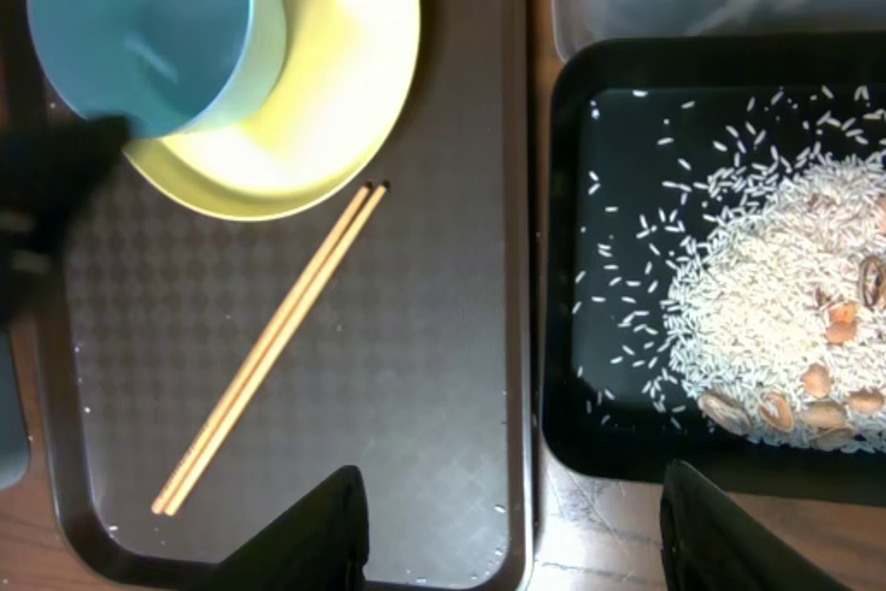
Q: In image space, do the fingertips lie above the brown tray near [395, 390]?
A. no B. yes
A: A
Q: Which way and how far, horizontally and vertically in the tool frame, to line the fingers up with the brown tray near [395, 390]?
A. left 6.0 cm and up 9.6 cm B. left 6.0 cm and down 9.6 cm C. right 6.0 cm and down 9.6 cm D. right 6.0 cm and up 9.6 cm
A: B
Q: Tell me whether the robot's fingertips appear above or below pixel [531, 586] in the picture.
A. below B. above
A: B
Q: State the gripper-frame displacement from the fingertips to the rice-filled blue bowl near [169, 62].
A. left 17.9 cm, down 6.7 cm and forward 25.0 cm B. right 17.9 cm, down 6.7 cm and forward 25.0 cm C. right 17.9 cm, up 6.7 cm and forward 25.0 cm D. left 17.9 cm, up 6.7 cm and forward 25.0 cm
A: D
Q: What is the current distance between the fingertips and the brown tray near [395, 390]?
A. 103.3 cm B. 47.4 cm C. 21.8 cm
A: C
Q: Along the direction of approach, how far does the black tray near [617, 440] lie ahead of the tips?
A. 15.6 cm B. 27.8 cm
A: A
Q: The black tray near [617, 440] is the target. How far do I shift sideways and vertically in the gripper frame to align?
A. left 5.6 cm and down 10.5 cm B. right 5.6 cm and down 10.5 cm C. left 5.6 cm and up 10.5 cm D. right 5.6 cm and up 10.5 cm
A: B
